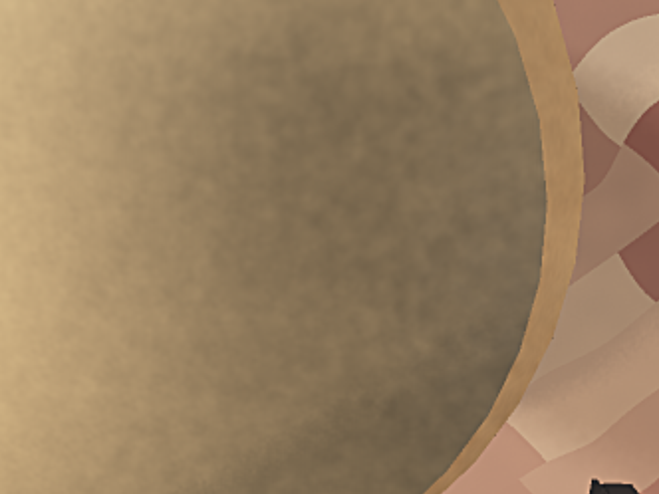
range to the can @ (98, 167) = 4.7 centimetres
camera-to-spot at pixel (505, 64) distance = 4.7 centimetres
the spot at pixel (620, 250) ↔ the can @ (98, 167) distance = 15.0 centimetres
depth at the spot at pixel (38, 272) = 4.9 centimetres
